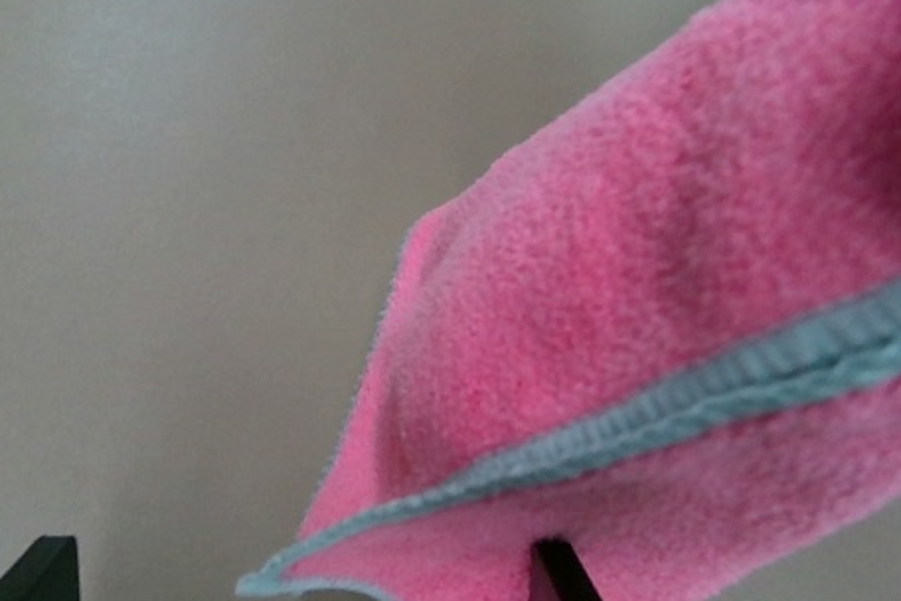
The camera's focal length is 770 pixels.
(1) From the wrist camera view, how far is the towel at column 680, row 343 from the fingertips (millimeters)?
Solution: Looks like 89 mm.
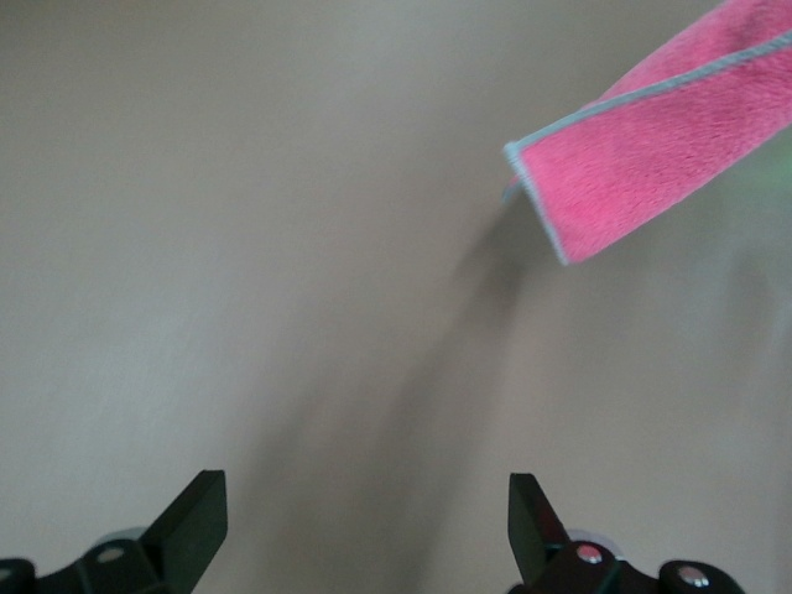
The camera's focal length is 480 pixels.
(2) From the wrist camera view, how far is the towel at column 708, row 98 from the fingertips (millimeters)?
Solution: Looks like 270 mm.
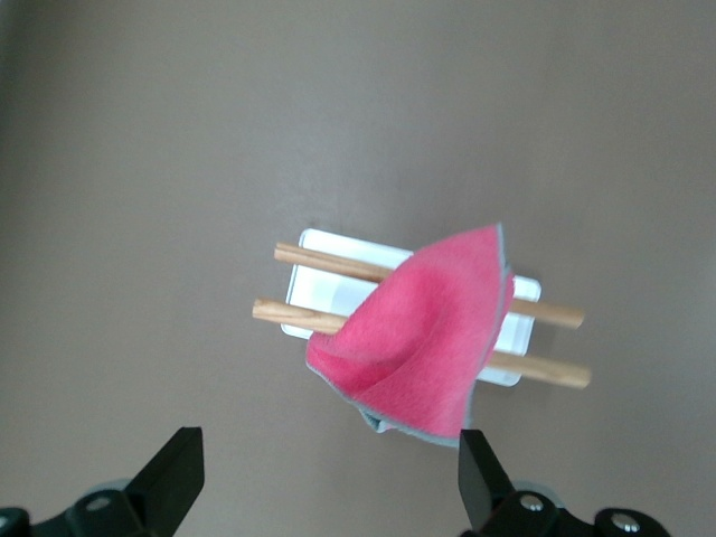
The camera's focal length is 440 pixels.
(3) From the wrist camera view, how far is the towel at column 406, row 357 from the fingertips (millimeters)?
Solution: Looks like 125 mm.
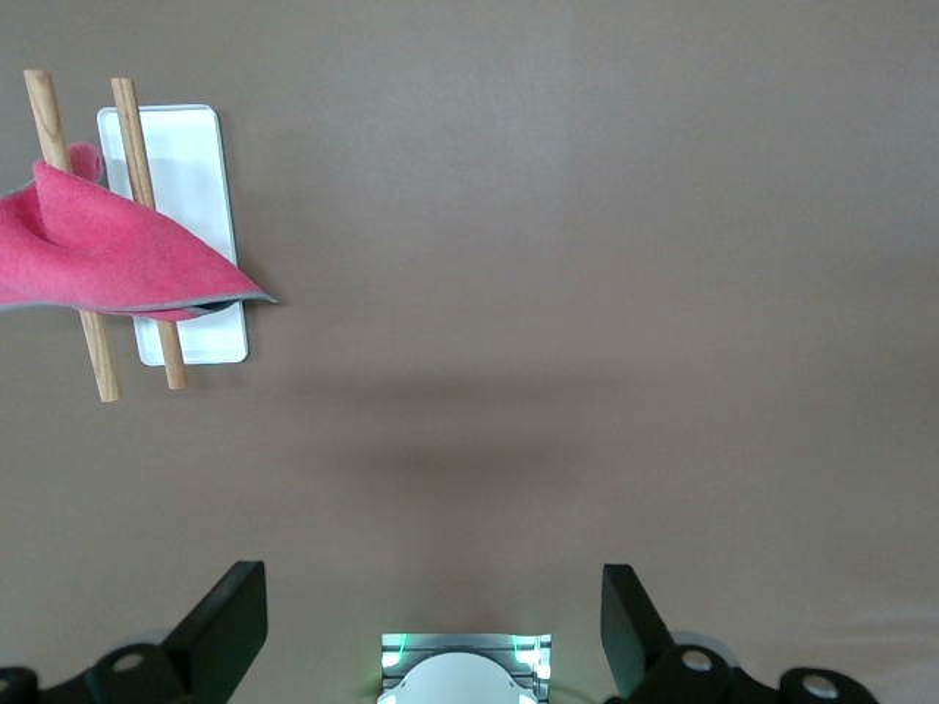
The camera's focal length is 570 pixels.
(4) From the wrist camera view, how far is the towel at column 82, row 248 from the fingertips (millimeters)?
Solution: Looks like 382 mm.
